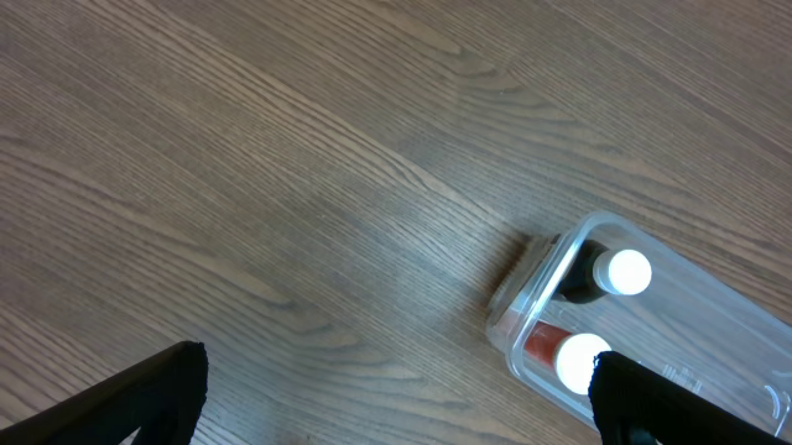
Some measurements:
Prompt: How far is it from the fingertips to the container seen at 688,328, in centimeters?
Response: approximately 40.4 cm

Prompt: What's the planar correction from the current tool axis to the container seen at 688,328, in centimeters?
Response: 27.8 cm to the right, then 18.5 cm down

